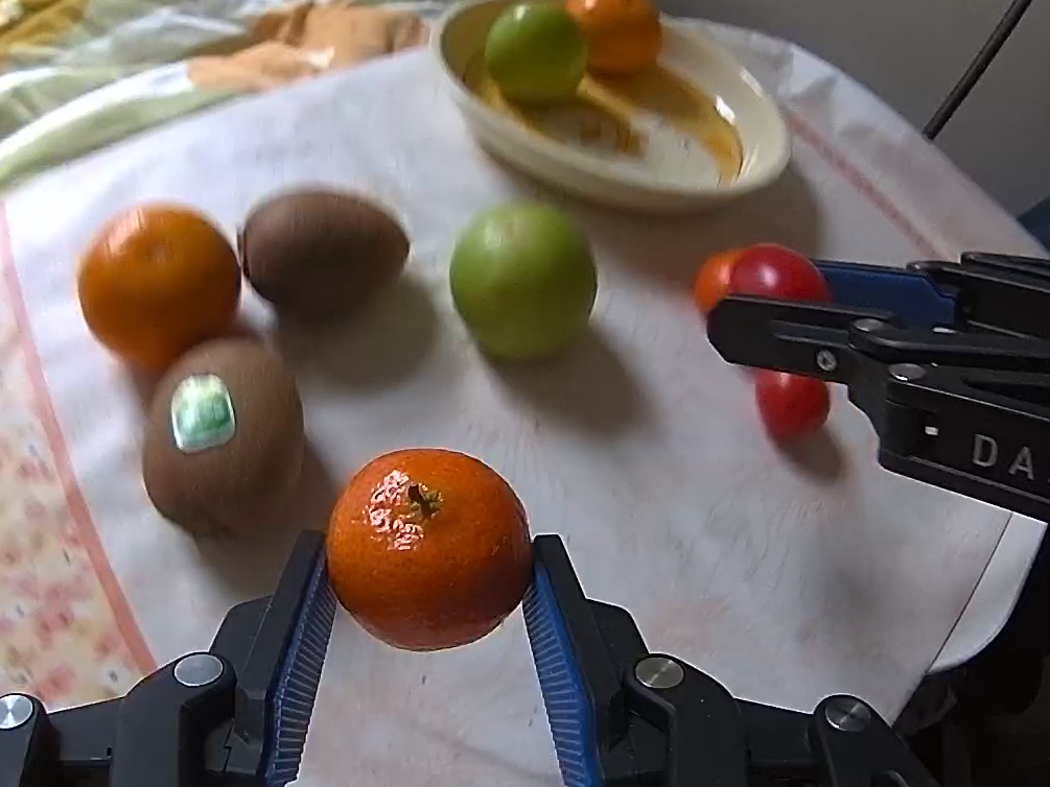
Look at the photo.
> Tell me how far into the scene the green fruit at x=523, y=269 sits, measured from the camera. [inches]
About 7.9 inches.
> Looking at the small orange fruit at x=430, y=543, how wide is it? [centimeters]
About 3.5 centimeters.
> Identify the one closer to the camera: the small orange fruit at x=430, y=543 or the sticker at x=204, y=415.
The small orange fruit.
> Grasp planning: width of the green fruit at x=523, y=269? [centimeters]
About 4.9 centimeters.
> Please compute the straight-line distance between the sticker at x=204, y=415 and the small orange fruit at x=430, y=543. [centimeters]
About 9.3 centimeters.
